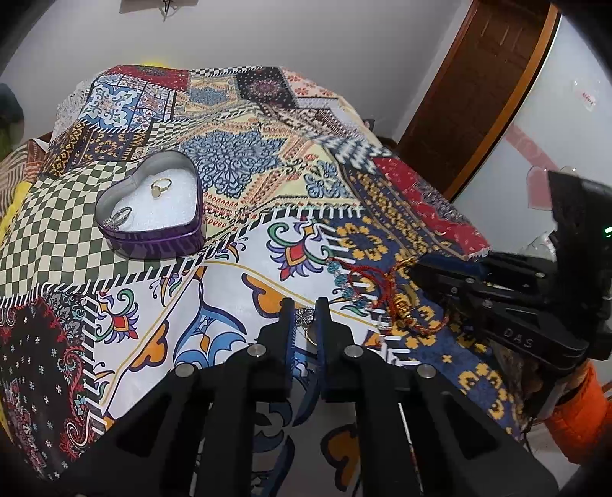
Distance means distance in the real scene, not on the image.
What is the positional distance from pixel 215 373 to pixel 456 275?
15.6cm

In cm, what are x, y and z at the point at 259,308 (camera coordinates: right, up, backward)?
(-2.6, -3.4, -12.3)

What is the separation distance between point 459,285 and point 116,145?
18.41 inches

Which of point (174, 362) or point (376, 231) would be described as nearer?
point (174, 362)

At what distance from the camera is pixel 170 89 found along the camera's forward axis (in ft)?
1.326

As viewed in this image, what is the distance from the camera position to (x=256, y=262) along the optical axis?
0.141m

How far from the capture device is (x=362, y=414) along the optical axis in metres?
0.054

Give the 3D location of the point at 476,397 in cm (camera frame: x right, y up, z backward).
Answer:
(9.9, -8.8, -8.8)

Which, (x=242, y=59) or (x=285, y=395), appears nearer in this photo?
(x=285, y=395)

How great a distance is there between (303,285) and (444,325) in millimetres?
100

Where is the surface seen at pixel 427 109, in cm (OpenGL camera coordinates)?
(105.6, 119.2, -160.4)

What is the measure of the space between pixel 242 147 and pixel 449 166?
1828 mm

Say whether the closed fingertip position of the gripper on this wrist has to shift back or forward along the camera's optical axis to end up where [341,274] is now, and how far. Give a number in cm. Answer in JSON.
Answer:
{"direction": "forward", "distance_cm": 2.1}

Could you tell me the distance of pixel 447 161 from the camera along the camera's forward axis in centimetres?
153.8

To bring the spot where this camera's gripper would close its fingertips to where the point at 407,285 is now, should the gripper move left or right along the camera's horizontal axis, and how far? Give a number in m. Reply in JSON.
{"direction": "right", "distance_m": 0.073}

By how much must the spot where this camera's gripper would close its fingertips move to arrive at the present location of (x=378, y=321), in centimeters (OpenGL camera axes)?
(4.4, -1.1, -0.2)

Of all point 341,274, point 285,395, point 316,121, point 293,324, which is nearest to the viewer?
point 285,395

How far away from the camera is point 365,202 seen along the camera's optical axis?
236 millimetres

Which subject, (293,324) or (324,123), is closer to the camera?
(293,324)

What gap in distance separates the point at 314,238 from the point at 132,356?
0.149 metres

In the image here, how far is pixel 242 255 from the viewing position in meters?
0.145

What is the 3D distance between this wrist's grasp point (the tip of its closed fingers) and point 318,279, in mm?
22

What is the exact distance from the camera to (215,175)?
21.9cm

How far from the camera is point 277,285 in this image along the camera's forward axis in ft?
0.445

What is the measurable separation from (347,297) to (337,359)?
0.066 metres

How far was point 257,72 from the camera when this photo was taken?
564 millimetres

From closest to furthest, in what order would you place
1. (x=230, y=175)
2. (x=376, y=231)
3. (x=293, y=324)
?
1. (x=293, y=324)
2. (x=376, y=231)
3. (x=230, y=175)
